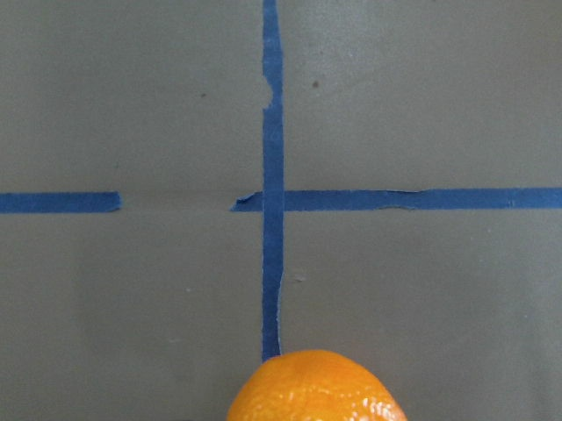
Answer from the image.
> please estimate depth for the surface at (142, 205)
The surface at (142, 205) is at a depth of 19 centimeters.
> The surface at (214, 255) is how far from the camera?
In camera coordinates, the surface at (214, 255) has a depth of 19 centimeters.
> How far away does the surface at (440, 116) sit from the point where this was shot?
From the viewpoint of this photo, the surface at (440, 116) is 20 centimeters away.
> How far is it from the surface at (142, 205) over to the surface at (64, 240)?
The distance from the surface at (142, 205) to the surface at (64, 240) is 4 centimeters.
